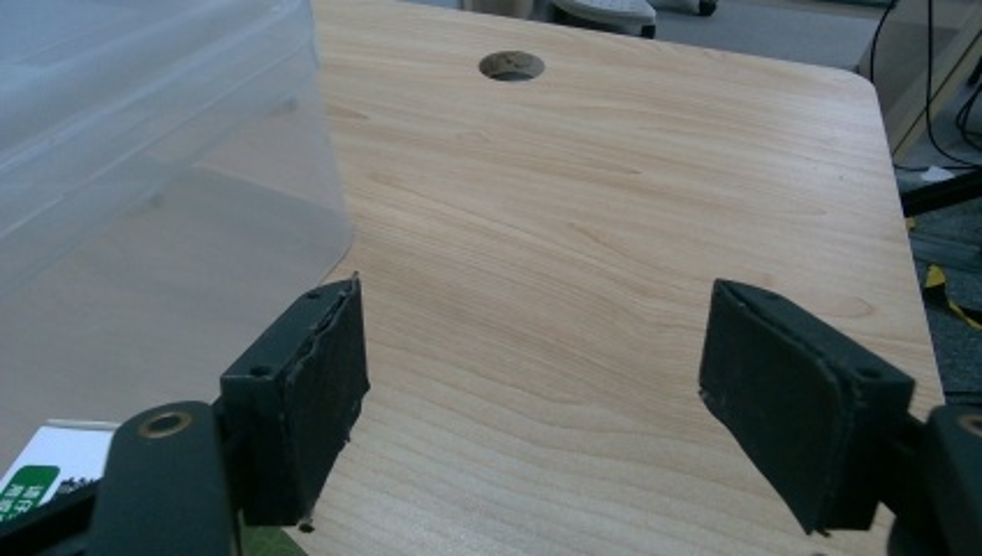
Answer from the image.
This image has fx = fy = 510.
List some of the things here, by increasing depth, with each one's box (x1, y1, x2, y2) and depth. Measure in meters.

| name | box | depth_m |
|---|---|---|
| green and white packet | [0, 422, 113, 521] | 0.084 |
| clear plastic storage box | [0, 0, 350, 447] | 0.146 |

